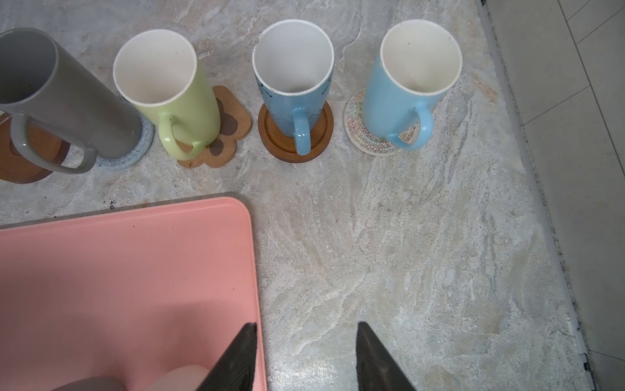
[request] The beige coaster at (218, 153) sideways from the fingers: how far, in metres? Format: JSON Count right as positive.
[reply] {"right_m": -0.114}
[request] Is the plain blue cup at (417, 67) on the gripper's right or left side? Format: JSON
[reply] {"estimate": "right"}
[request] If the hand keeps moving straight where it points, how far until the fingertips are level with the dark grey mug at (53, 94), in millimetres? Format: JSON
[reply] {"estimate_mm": 181}
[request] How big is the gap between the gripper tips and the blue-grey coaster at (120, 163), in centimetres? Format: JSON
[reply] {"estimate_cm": 35.1}
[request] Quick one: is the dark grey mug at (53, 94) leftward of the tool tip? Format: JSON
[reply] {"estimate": true}
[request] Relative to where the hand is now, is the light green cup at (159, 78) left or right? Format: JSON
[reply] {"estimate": "left"}
